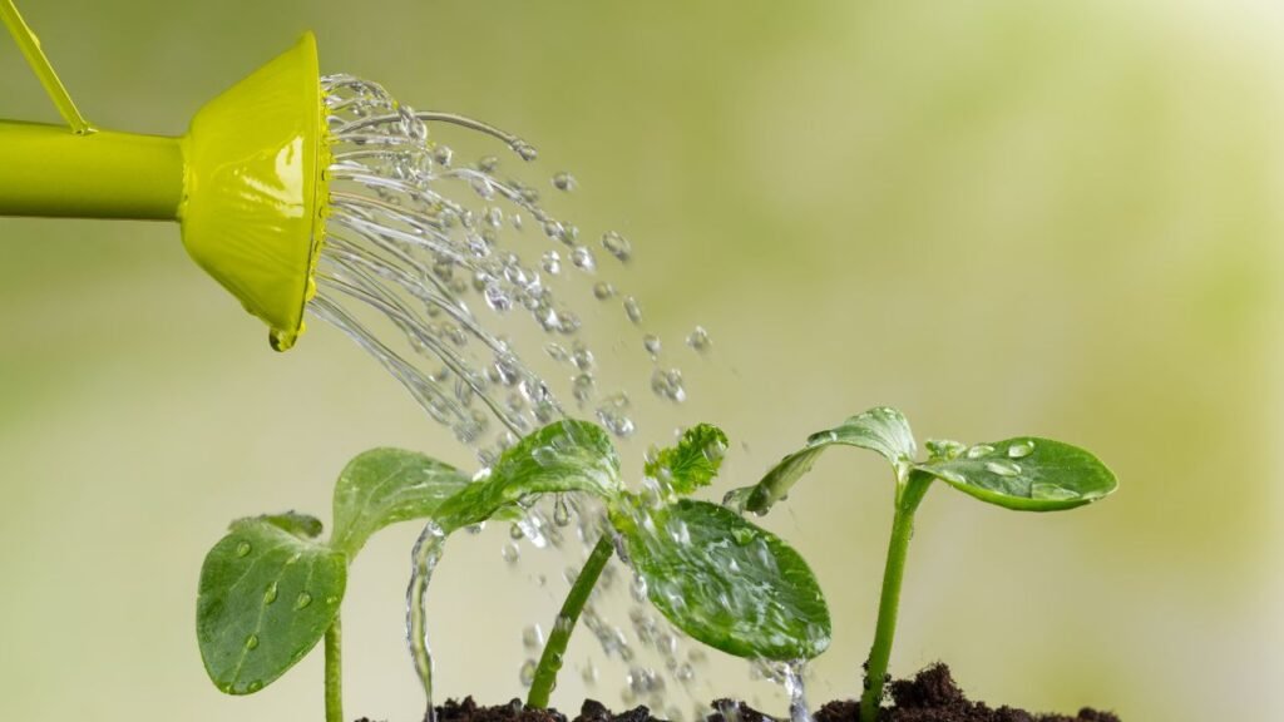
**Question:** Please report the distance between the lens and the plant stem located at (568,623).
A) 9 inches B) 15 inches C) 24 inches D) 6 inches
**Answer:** B)

